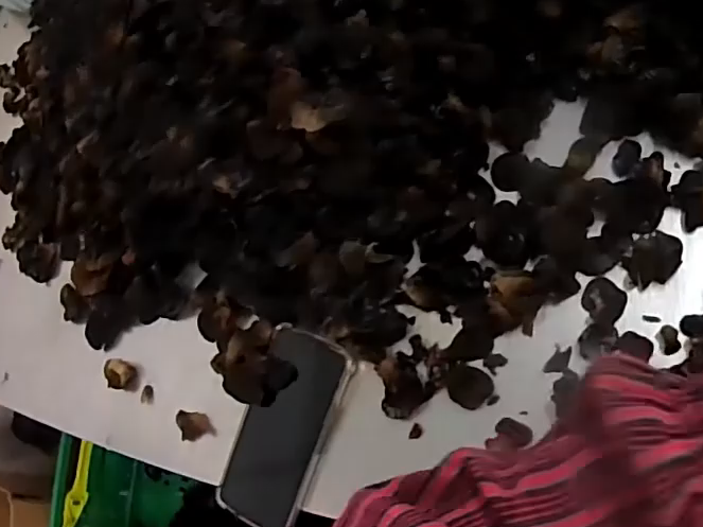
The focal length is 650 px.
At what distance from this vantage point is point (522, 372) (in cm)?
46.8

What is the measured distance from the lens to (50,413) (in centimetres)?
68.8

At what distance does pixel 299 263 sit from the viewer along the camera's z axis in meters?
0.540

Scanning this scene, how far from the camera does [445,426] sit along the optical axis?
0.478m

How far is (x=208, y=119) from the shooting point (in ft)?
1.763

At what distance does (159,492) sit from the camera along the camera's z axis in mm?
1151

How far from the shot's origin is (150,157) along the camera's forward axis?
0.563 meters

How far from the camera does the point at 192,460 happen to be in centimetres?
58.0

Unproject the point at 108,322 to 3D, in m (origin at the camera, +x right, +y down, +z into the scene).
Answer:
(-0.263, 0.057, 0.656)

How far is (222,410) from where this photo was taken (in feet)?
1.897
